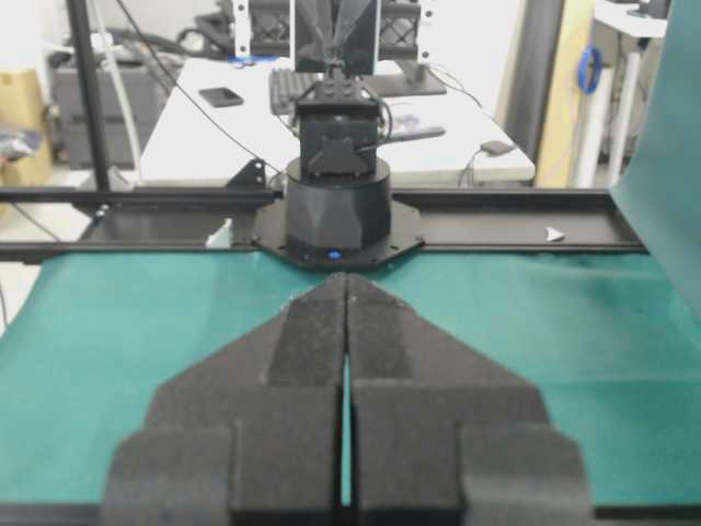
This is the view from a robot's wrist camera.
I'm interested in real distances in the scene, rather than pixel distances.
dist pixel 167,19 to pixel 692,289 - 288.8 centimetres
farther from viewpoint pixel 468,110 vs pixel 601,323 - pixel 468,110
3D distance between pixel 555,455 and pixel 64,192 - 92.8 centimetres
